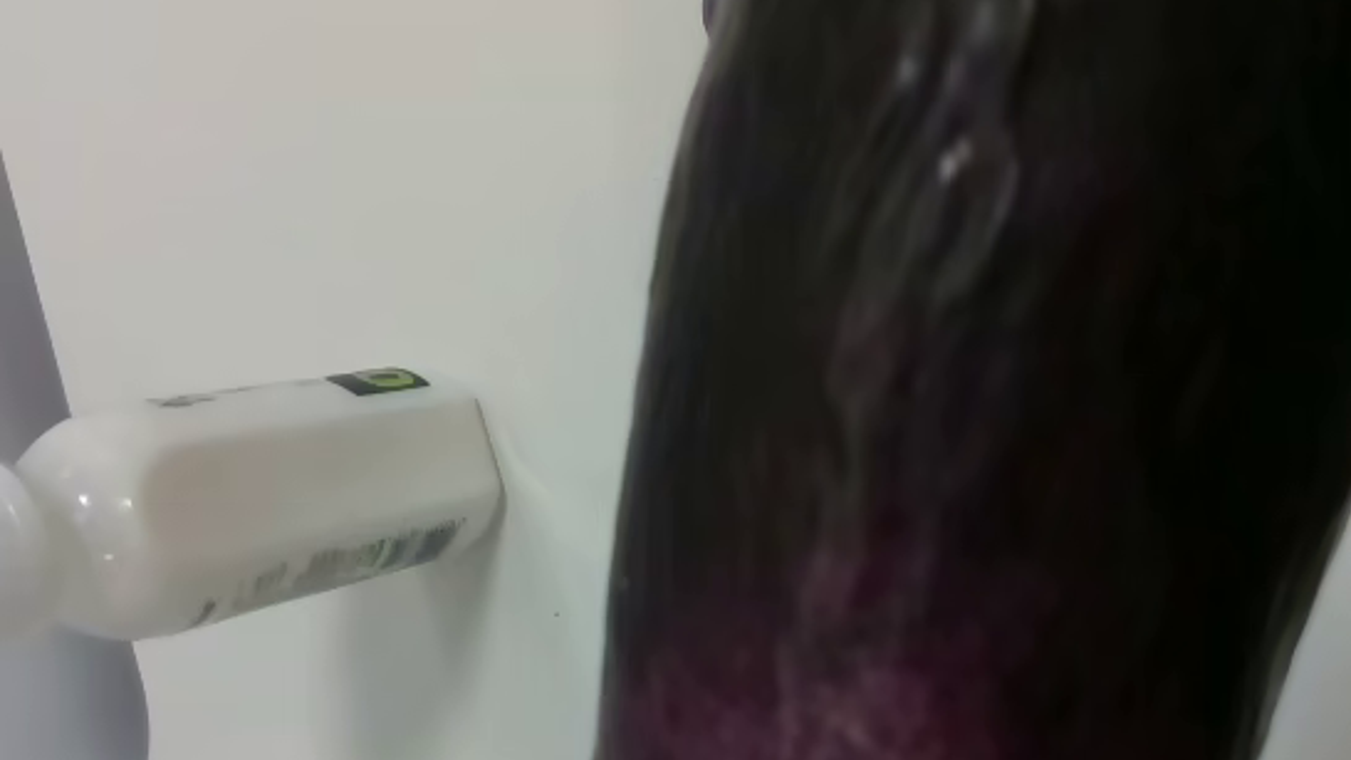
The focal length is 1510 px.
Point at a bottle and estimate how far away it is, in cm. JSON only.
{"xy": [251, 501], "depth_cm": 34.5}
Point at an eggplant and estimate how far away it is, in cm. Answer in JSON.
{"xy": [990, 513], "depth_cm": 6.9}
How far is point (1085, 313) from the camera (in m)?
0.067
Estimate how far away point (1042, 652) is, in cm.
7.2
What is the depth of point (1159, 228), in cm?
6.6
